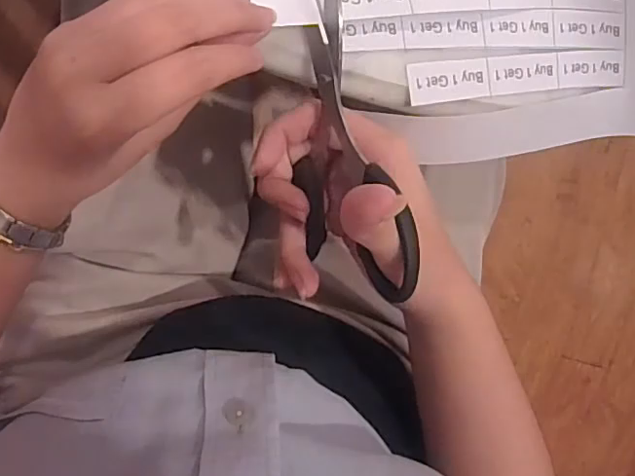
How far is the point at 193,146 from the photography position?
0.35 m

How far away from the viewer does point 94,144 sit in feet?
0.58

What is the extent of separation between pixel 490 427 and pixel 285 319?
125 mm

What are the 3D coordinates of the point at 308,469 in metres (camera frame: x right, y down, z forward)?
(0.000, 0.093, 0.230)

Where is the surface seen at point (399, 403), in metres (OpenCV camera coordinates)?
(0.052, 0.099, 0.352)

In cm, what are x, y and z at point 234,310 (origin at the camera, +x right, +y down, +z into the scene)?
(-4.3, 3.8, 31.2)

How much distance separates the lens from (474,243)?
0.40 m

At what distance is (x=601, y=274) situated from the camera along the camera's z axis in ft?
3.85

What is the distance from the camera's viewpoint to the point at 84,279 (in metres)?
0.32

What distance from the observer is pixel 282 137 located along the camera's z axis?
0.24 meters

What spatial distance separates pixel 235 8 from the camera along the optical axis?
0.19 meters

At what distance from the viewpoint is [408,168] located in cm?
23.9

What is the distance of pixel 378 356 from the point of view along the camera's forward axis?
36.3 cm
